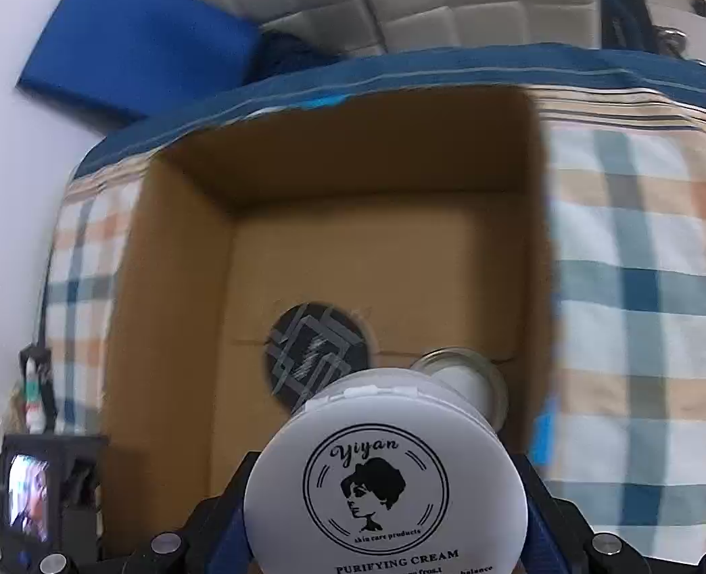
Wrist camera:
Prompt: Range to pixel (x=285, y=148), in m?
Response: Approximately 0.264 meters.

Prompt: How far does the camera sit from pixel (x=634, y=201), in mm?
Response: Approximately 241 millimeters.

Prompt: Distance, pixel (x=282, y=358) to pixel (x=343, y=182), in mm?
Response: Approximately 133 millimeters.

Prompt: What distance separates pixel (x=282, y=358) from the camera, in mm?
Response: Approximately 275 millimeters.

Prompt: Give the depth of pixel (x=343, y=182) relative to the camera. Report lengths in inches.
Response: Approximately 11.8 inches.

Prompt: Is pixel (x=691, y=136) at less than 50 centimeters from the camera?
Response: Yes.

